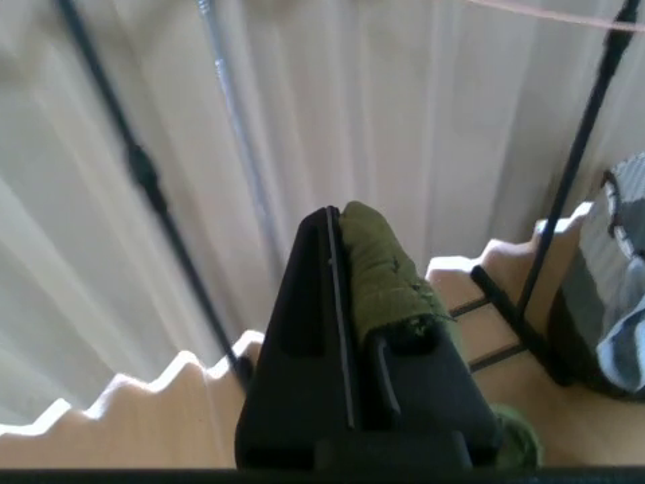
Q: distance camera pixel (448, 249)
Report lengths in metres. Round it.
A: 1.28
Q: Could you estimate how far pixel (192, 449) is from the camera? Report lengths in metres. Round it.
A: 1.08
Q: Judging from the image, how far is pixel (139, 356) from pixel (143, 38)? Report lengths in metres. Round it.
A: 0.79
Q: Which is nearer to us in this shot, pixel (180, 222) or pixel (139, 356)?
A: pixel (180, 222)
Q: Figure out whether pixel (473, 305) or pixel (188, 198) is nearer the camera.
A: pixel (188, 198)
